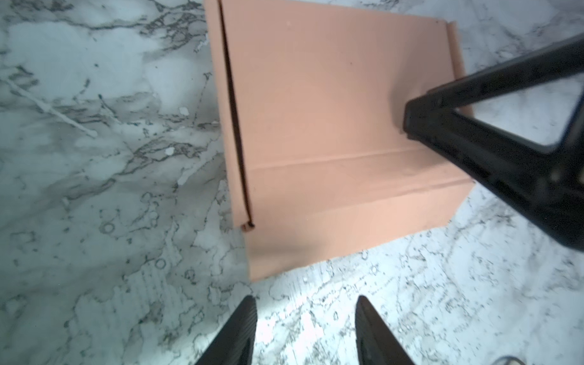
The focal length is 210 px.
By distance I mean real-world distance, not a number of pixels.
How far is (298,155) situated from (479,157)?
0.070m

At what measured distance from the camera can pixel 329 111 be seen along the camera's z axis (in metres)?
0.100

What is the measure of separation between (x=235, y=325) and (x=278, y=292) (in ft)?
0.196

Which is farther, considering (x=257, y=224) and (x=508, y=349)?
(x=508, y=349)

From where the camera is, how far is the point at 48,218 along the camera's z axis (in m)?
0.108

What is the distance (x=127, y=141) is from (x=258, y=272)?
0.097 m

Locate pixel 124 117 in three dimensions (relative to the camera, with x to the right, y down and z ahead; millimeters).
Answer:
(-90, -32, 120)

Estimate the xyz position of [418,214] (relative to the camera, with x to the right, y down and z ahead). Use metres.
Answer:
(0.079, 0.019, 0.130)

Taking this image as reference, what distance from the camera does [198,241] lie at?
0.123 meters

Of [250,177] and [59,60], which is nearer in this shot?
[250,177]

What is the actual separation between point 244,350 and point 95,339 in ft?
0.276

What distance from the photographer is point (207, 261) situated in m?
0.123

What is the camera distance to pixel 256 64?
0.306 feet

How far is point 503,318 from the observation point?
7.02 inches

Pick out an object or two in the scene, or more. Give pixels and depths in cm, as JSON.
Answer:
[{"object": "bare marble table", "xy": [88, 156], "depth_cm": 11.4}]

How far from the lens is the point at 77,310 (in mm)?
107

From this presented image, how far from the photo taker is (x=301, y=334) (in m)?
0.132

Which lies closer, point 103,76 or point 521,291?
point 103,76
